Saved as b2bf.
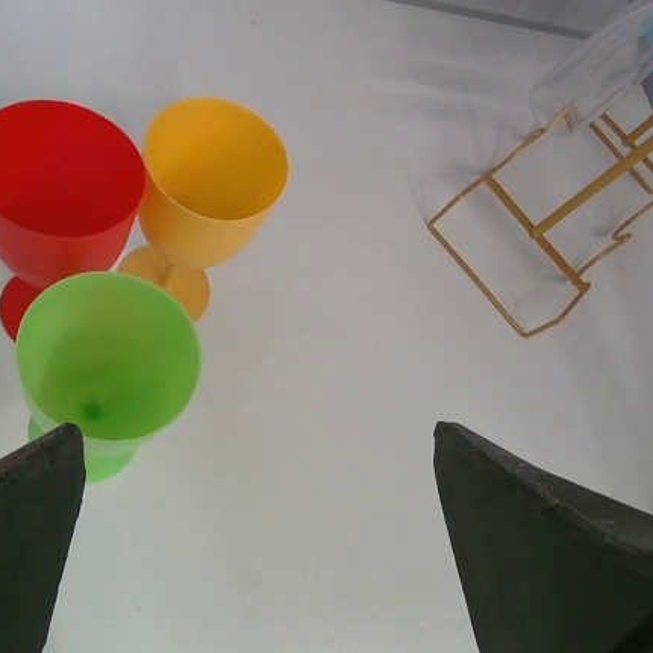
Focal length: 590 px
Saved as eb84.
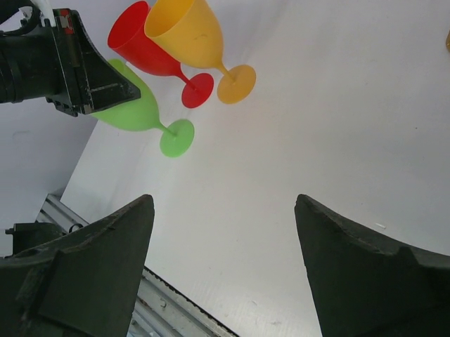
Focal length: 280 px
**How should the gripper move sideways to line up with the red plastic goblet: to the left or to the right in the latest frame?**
Left

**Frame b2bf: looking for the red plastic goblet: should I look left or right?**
Left

